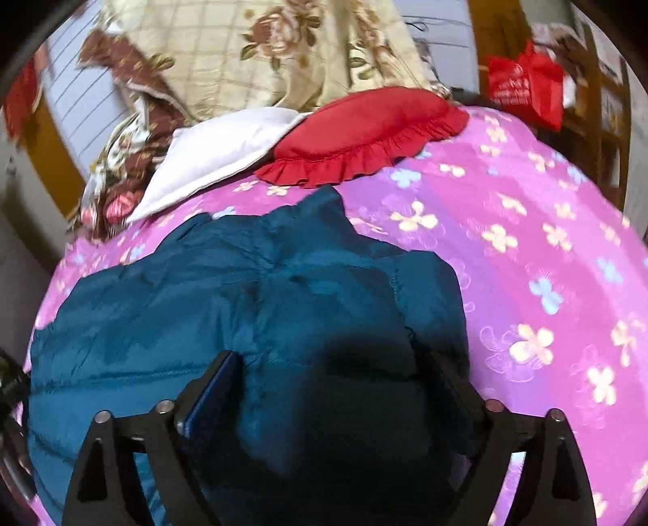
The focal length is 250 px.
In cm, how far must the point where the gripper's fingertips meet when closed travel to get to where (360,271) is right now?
4.9

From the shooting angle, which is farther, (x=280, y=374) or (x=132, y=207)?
(x=132, y=207)

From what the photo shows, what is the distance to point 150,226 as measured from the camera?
0.417 metres

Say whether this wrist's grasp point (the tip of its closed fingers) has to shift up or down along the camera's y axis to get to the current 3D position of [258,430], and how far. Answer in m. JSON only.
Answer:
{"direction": "down", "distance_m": 0.025}

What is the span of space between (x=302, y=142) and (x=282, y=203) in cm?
10.9

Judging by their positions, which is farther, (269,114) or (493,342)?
(269,114)

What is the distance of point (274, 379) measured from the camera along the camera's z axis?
10.5 cm

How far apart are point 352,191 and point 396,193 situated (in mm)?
56

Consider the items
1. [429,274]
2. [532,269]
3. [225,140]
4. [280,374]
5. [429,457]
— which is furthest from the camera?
[225,140]

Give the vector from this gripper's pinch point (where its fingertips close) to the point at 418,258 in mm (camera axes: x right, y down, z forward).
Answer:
(55, -54, 16)

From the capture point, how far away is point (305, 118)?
1.127ft

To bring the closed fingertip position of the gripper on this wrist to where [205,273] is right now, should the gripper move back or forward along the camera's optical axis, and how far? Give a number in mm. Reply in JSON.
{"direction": "forward", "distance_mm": 23}

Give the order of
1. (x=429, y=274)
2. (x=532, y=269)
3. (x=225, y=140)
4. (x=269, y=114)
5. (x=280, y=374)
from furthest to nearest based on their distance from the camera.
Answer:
(x=269, y=114) → (x=225, y=140) → (x=532, y=269) → (x=429, y=274) → (x=280, y=374)

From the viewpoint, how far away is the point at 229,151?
15.34 inches

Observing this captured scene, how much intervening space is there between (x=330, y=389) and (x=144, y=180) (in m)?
0.812

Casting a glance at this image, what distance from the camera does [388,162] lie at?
1.010ft

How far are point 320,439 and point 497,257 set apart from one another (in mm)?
202

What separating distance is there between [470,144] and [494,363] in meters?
0.363

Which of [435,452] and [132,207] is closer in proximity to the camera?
[435,452]

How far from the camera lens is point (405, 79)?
0.442 meters

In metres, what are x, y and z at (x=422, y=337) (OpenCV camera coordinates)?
(0.047, 0.025, 0.116)

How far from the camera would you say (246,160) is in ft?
1.269

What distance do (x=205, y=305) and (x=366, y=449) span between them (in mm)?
110

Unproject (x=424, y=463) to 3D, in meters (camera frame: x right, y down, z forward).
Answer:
(0.039, 0.071, 0.076)

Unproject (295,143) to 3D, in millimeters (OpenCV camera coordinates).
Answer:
(-48, -219, 335)

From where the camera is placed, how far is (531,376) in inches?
4.66

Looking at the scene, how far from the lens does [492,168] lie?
266 mm
